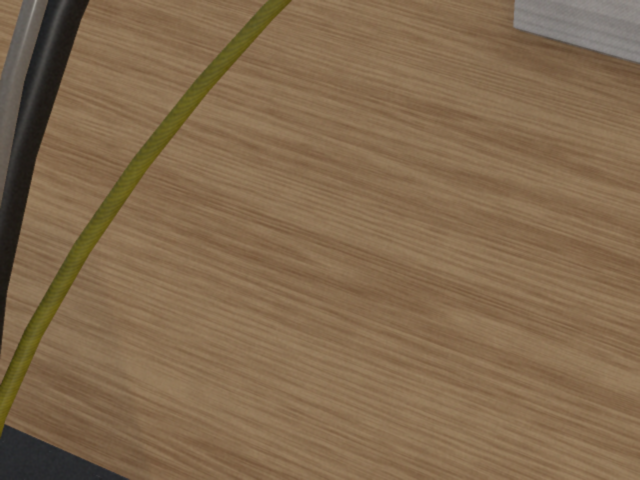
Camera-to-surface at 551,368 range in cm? About 48.7 cm
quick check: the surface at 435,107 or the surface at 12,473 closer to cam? The surface at 12,473
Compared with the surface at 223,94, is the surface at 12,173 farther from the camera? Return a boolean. False
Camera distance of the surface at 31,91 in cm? About 33.4 cm
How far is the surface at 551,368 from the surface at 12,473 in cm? About 16.2 cm
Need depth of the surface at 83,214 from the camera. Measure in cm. About 54.7 cm
